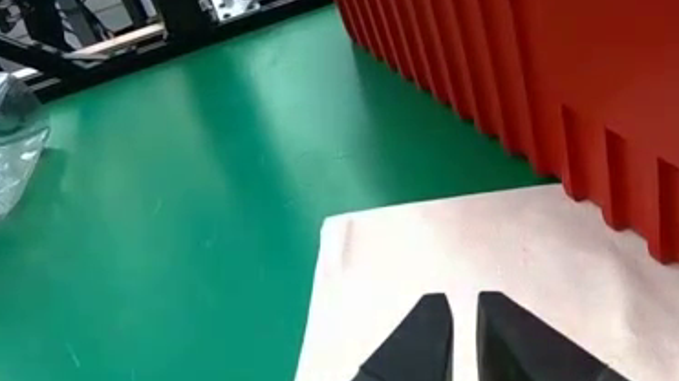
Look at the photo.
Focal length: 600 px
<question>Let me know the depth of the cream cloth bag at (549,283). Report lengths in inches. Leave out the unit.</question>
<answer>10.9</answer>
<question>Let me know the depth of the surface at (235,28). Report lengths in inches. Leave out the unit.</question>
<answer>30.6</answer>
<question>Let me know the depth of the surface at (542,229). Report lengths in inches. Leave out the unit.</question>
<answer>12.2</answer>
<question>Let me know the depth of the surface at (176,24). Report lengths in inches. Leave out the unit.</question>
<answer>29.9</answer>
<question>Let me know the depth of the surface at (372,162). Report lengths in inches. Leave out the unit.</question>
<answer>16.9</answer>
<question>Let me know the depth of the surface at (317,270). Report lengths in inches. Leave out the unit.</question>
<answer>13.4</answer>
